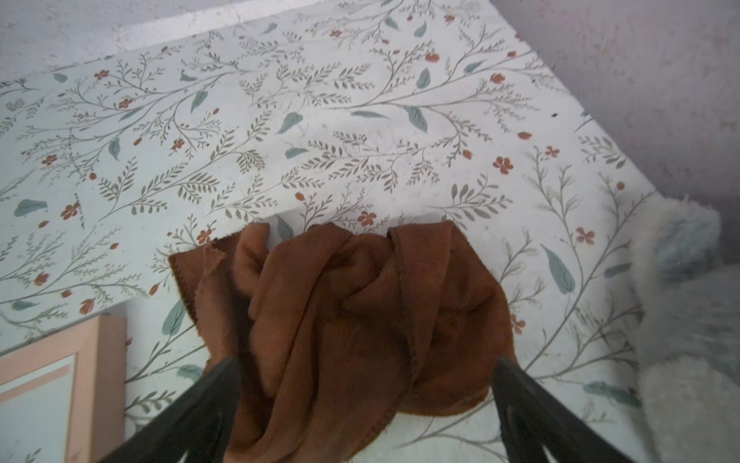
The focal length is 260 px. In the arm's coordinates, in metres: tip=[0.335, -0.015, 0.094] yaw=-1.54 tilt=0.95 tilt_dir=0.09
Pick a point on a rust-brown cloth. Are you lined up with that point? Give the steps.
Rust-brown cloth: pixel (371, 330)
Going straight down, the gripper lands at: (376, 373)
Error right in the image ~ -0.003 m
Error up in the image ~ 0.021 m
Image right, in the arm's axes = (cos(yaw), sin(yaw)) = (cos(-1.54), sin(-1.54)) = (0.031, -1.000)
Image up, in the arm's axes = (-sin(yaw), cos(yaw)) = (1.000, 0.031)
Move = error right * image right + error up * image up = -0.003 * (0.031, -1.000) + 0.021 * (1.000, 0.031) = (0.021, 0.004) m
New position = tip + move = (0.335, -0.015) + (0.021, 0.004) = (0.356, -0.011) m
Length of the move = sqrt(0.021**2 + 0.004**2) = 0.021 m
Lined up (within 0.02 m)? 0.021 >= 0.02, so no
